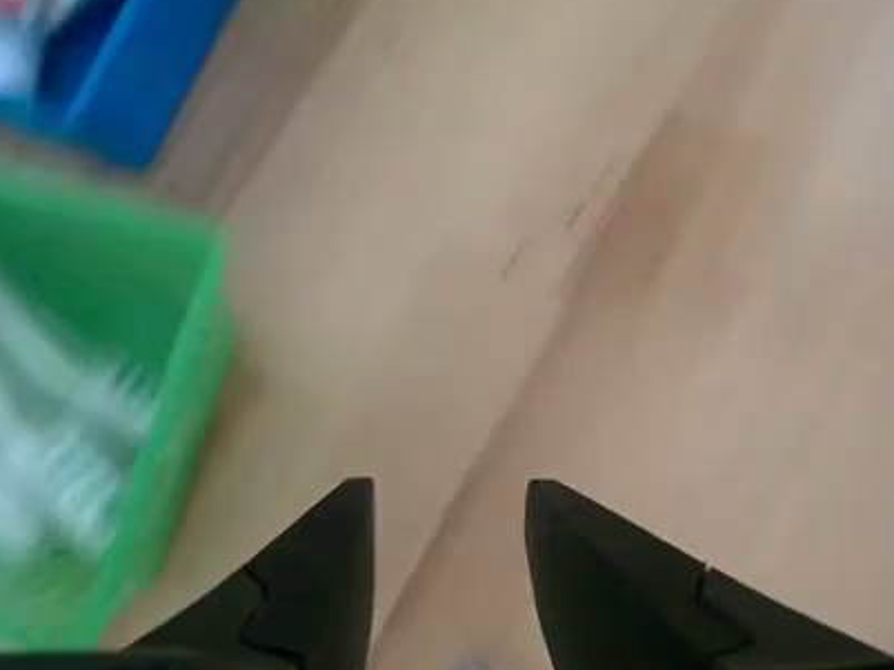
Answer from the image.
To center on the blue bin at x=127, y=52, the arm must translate left.
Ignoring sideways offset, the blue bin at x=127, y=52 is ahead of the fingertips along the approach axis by 0.12 meters.
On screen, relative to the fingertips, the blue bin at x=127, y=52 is higher.
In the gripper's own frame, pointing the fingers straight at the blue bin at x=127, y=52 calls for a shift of 0.08 meters left and 0.08 meters up.
